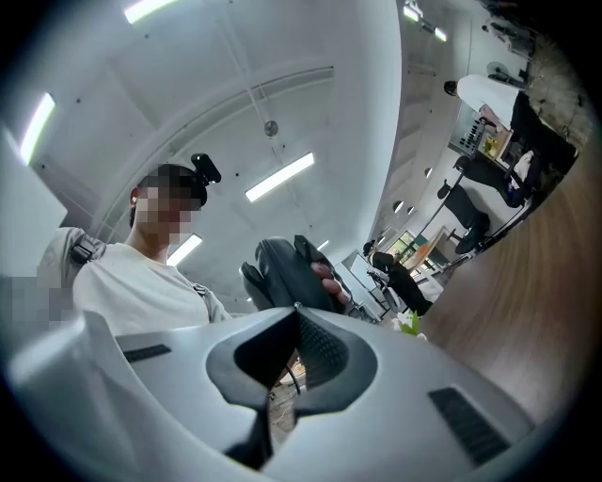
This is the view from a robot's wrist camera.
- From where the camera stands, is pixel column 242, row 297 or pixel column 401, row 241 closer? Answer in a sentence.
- In the depth comparison of pixel column 242, row 297 and pixel column 401, row 241, the closer one is pixel column 242, row 297.
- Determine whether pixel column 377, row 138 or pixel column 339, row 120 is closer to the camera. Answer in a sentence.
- Weighing pixel column 377, row 138 against pixel column 339, row 120 for camera distance, the nearer is pixel column 377, row 138.
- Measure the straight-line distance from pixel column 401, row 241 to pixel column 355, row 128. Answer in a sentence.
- Between pixel column 401, row 241 and pixel column 355, row 128, the distance is 21.7 ft.
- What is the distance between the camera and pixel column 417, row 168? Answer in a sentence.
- The distance from the camera to pixel column 417, row 168 is 16.6 ft.
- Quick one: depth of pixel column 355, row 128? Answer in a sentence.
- In camera coordinates, pixel column 355, row 128 has a depth of 7.3 ft.
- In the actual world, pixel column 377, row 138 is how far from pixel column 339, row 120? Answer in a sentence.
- The real-world distance between pixel column 377, row 138 and pixel column 339, row 120 is approximately 3.0 ft.
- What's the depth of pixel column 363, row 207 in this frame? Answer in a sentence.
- Pixel column 363, row 207 lies at roughly 12.3 ft from the camera.
